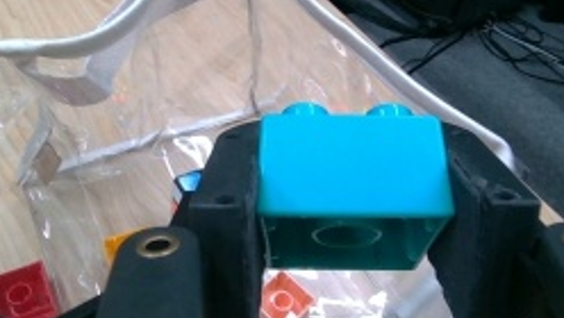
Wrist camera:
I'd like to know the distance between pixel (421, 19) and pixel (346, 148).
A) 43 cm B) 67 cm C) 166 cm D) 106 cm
C) 166 cm
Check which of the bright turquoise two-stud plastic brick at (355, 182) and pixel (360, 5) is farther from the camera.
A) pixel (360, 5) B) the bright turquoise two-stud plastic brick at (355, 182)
A) pixel (360, 5)
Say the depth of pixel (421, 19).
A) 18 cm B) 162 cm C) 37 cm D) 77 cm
B) 162 cm
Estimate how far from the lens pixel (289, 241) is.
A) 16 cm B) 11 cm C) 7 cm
B) 11 cm
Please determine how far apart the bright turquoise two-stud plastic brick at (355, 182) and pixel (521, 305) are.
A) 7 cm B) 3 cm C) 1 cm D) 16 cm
B) 3 cm
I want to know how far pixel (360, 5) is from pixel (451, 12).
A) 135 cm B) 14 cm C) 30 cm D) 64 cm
C) 30 cm
